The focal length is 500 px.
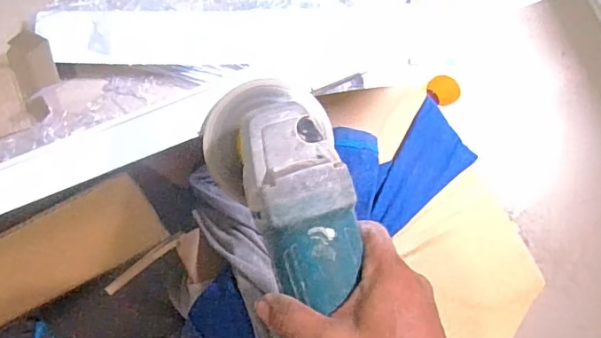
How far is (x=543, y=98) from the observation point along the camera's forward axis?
1.060 metres

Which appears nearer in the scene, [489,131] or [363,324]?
[363,324]

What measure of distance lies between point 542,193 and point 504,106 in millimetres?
183

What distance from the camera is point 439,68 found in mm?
1049

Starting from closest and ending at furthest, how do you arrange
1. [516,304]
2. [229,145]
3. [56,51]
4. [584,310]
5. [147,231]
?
[229,145], [147,231], [516,304], [56,51], [584,310]

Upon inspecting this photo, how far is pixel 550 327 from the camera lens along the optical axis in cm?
101.8

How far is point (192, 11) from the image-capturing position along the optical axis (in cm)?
93.3

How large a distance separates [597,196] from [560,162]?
91 millimetres

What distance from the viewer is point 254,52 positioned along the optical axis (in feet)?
3.183

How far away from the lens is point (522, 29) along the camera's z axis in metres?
1.065

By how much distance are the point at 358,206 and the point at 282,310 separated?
0.237 m

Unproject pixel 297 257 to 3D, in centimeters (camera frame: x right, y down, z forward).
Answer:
(-0.4, 5.5, 32.0)

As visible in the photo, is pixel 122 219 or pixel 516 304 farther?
pixel 516 304

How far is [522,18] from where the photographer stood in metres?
1.064

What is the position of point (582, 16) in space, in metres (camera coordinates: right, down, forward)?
(0.552, -0.306, 1.051)

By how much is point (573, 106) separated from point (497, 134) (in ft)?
0.510

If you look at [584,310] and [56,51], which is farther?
[584,310]

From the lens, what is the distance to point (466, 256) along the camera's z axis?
0.590m

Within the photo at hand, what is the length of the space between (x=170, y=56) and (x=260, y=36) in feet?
0.591

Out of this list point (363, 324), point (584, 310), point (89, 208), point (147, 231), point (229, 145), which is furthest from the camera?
point (584, 310)

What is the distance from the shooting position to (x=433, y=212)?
23.02 inches

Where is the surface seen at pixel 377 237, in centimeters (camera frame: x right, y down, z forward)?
(4.7, 4.3, 33.6)

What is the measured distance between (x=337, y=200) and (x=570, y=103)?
903 mm
